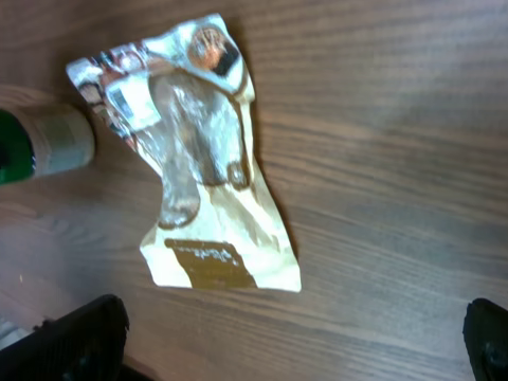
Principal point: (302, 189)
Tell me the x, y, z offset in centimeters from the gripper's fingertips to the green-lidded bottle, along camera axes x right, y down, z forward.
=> -23.8, -7.5, 20.1
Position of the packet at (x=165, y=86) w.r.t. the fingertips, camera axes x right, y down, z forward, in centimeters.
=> -10.1, -11.1, 15.8
